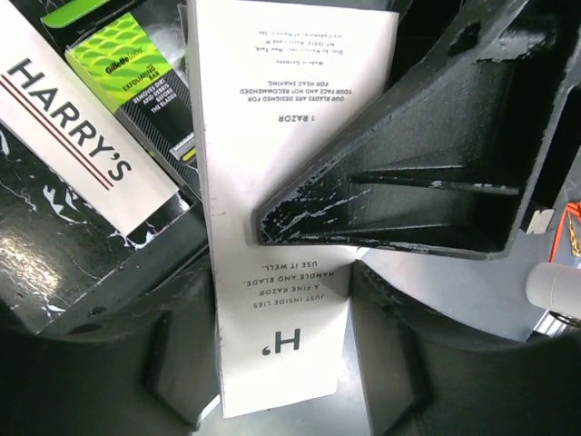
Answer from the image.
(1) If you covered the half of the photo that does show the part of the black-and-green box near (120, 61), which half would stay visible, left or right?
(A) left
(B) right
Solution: B
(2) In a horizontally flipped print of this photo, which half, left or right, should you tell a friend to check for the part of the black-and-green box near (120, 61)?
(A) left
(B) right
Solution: B
